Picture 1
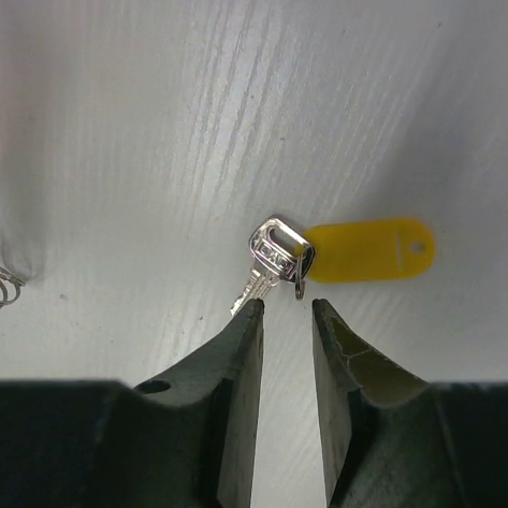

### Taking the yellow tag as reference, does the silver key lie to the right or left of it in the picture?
left

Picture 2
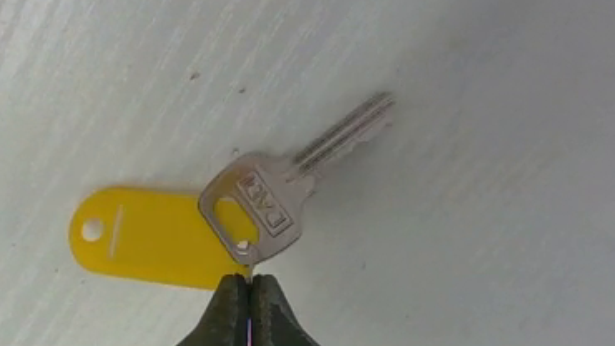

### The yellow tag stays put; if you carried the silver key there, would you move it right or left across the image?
left

